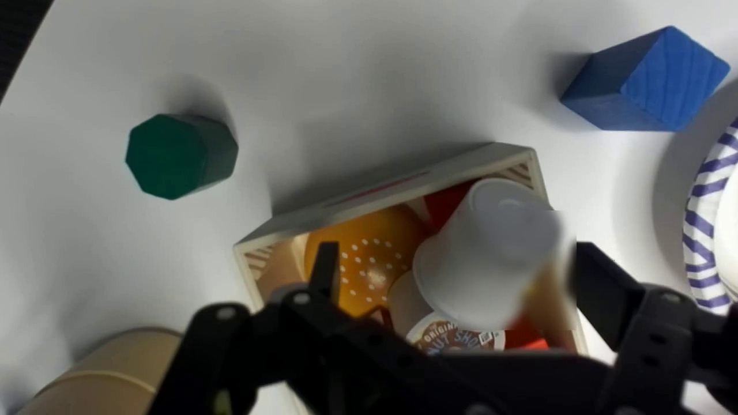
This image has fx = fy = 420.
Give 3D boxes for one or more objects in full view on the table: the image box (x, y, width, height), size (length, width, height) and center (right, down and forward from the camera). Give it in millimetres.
1. blue wooden block: [560, 27, 170, 104]; [33, 32, 60]; [115, -54, 190] mm
2. green octagonal block: [126, 114, 112, 86]; [36, 35, 47]; [-87, -27, 208] mm

